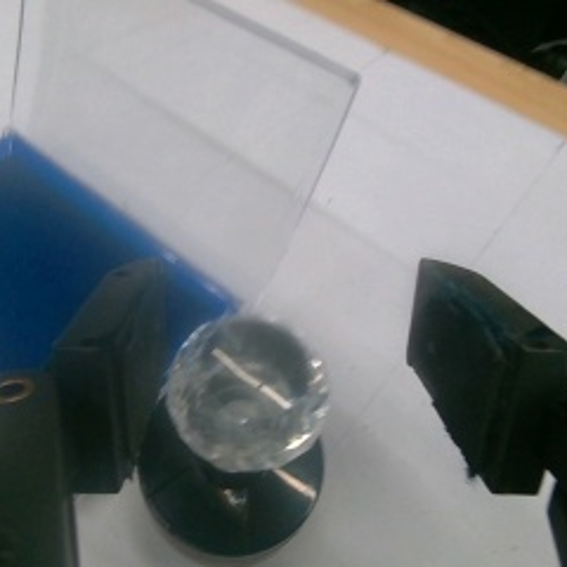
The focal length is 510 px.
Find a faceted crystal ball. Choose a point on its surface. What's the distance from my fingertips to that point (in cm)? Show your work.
Where the fingertips would meet: pixel (287, 323), depth ≈ 11.2 cm
Faceted crystal ball: pixel (246, 374), depth ≈ 10.6 cm
Ahead = object depth − fingertip depth = 10.6 − 11.2 = -0.6 cm
Right of the fingertips ≈ -0.9 cm
Down from the fingertips ≈ 1.0 cm
Total distance = √(ahead² + right² + down²) = √((-0.6)² + (-0.9)² + 1.0²) = 1.5 cm
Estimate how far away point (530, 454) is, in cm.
7.9
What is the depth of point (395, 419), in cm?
17.8
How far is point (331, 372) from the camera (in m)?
0.19
